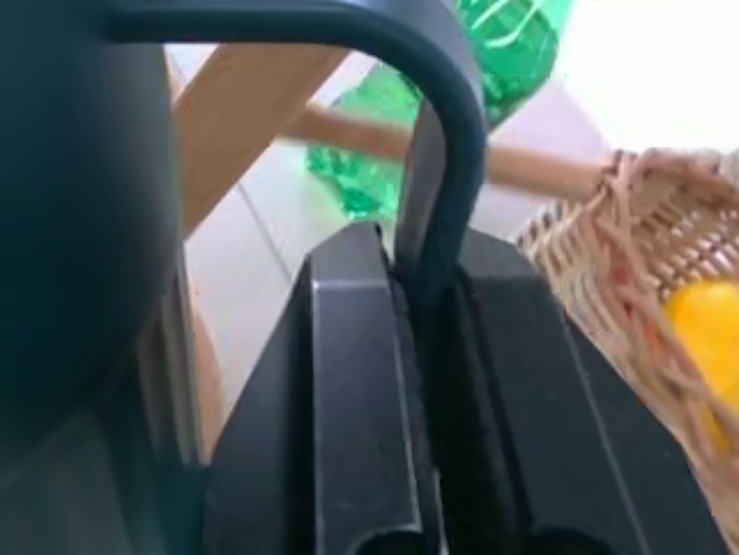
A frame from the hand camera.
nearest pick (the point at (118, 19), the point at (496, 84)) = the point at (118, 19)
camera range to the point at (72, 360) = 79 mm
true distance the point at (544, 381) to the point at (489, 394) = 4 mm
